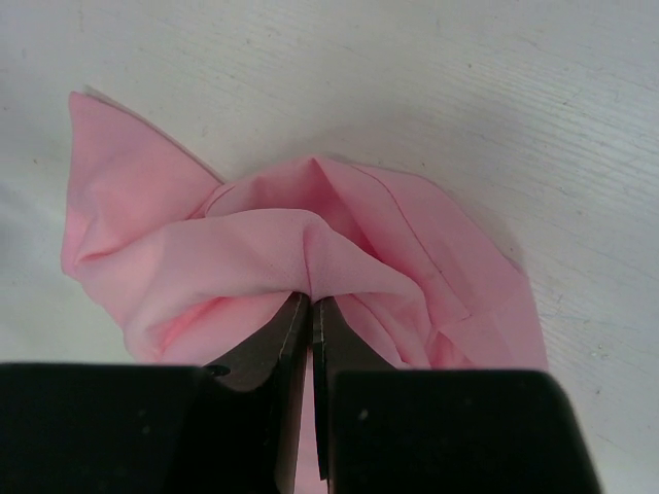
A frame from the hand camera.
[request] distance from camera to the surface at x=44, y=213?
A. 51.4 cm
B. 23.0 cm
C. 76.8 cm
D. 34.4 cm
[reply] D
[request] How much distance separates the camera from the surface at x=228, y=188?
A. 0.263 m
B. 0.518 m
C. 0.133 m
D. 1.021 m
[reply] A
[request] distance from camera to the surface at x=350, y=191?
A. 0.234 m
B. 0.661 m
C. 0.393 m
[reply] A
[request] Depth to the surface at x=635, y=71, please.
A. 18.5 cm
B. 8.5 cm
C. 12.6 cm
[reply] A
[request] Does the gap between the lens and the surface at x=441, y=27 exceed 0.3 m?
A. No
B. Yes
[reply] A
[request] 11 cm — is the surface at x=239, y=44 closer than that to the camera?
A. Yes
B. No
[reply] B
